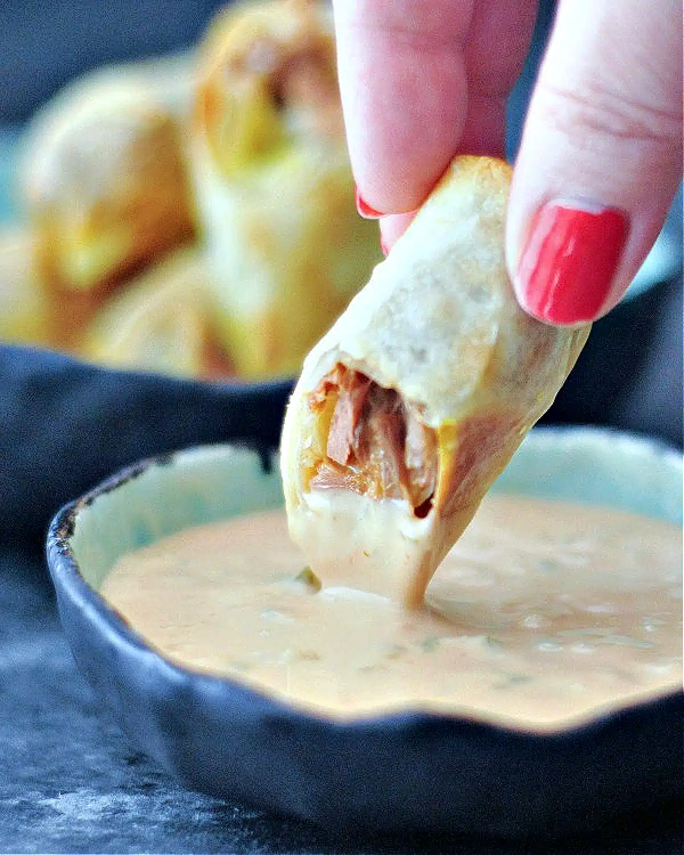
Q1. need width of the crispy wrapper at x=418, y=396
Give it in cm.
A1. 2.7 centimetres

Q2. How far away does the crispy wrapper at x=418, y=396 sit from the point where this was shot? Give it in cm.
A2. 22.5 centimetres

